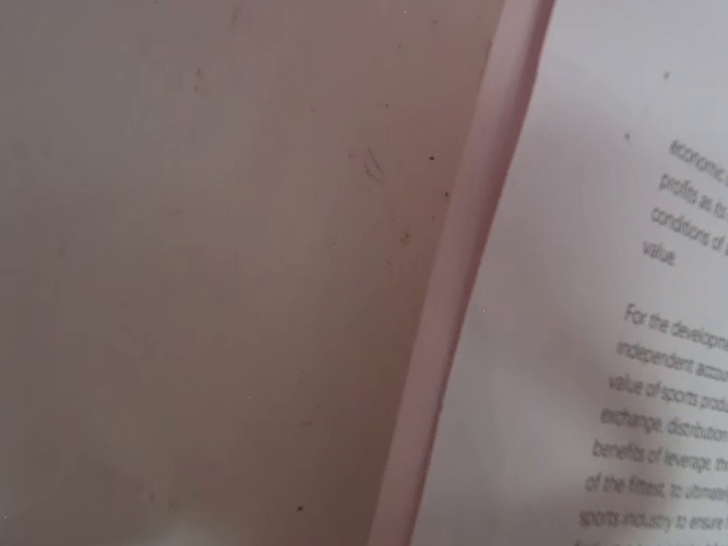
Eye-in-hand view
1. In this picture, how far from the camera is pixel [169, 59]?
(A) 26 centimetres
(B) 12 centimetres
B
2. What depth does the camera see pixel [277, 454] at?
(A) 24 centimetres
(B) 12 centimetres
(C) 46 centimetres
B
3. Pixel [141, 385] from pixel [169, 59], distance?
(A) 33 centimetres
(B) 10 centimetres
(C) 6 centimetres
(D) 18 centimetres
C
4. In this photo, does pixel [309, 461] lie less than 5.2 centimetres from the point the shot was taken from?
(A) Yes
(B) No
B
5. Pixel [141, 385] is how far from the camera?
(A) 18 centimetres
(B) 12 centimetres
B
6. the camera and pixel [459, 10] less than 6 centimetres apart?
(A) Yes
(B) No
B
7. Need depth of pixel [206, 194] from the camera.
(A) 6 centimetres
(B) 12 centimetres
B
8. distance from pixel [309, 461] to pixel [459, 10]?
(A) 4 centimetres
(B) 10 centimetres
B
